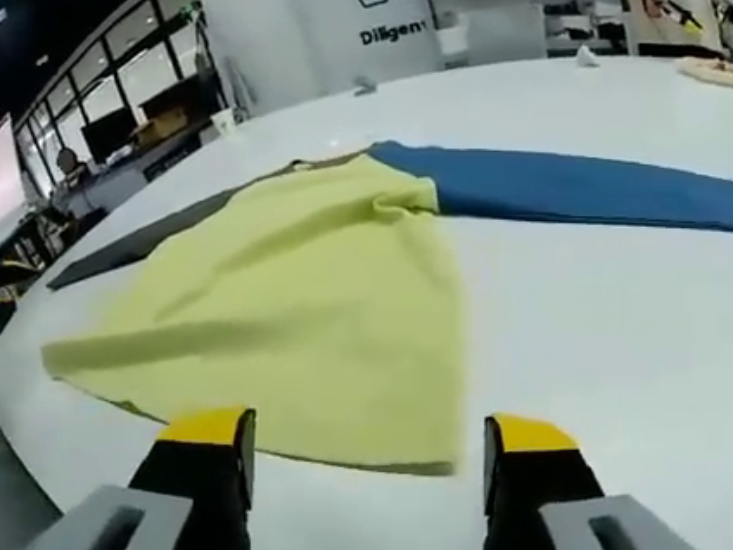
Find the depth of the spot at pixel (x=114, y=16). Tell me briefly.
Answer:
Maybe 263cm.
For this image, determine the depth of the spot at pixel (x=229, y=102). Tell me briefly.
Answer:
236cm, roughly.
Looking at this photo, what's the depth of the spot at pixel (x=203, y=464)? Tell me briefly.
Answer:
About 7cm.
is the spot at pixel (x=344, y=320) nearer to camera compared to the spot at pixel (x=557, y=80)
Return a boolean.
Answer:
true
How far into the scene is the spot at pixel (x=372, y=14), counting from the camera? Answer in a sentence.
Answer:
The depth is 219cm.
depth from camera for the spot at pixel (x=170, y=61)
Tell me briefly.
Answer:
302cm, roughly.
